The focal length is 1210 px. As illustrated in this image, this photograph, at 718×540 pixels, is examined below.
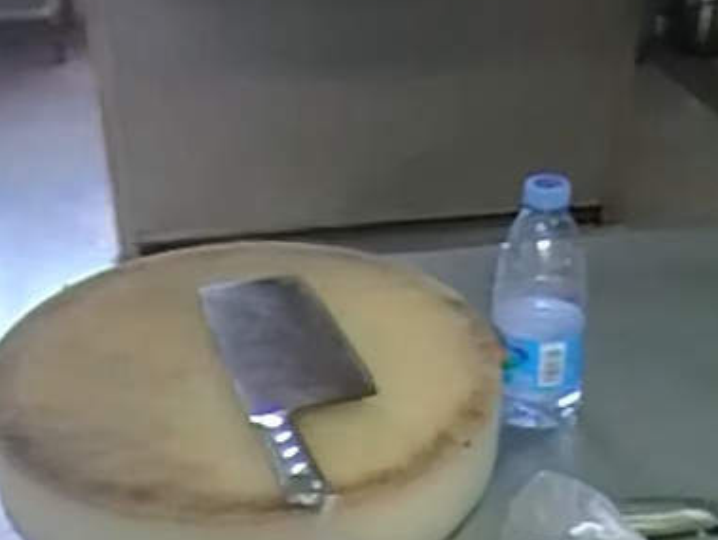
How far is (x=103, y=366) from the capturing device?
89.7cm

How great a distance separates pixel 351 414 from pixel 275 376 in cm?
10.1

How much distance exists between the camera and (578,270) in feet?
3.075

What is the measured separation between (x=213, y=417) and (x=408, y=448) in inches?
5.62

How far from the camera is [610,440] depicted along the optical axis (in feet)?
3.375

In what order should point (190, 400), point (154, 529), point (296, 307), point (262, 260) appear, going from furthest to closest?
1. point (262, 260)
2. point (296, 307)
3. point (190, 400)
4. point (154, 529)

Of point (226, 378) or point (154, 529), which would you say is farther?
point (226, 378)

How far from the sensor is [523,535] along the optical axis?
750 mm

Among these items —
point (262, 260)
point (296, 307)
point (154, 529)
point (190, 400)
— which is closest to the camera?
point (154, 529)

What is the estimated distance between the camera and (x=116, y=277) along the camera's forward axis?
3.467ft

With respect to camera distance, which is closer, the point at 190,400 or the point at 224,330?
the point at 190,400

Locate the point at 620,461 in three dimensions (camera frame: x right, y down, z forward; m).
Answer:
(0.223, 0.163, 1.018)

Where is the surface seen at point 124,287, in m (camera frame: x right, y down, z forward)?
(-0.197, 0.015, 1.035)

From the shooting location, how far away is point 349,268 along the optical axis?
102.6 centimetres

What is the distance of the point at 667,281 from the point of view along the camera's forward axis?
3.747 ft

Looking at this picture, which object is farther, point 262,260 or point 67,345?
point 262,260

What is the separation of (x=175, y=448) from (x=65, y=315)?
0.724 feet

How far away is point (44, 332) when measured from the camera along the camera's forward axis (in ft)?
3.065

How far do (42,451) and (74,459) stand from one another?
2.2 centimetres

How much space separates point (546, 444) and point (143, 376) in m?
0.313

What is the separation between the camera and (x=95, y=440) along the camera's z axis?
793 millimetres

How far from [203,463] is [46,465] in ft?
0.324

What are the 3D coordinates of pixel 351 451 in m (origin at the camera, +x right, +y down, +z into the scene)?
(-0.005, 0.121, 0.804)
